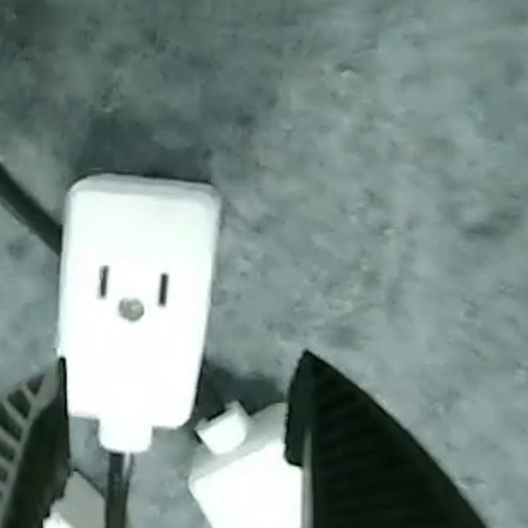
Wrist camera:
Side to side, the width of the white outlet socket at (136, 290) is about 3.2 cm.
